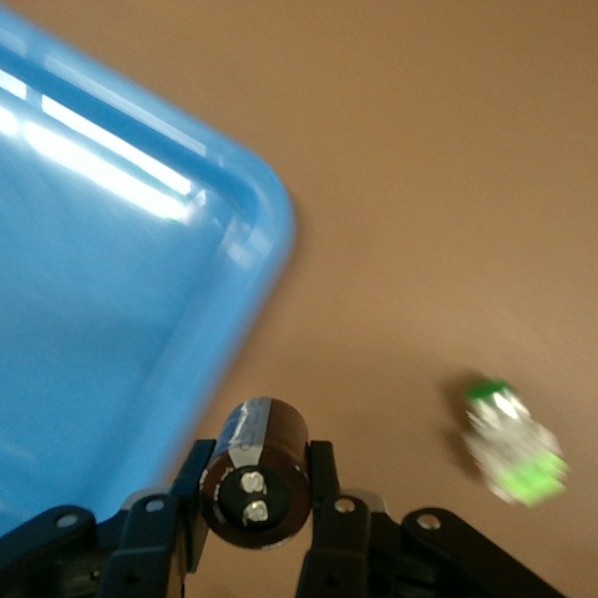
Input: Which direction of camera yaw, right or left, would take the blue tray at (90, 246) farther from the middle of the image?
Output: right
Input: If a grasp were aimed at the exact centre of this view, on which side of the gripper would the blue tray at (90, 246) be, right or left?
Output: left
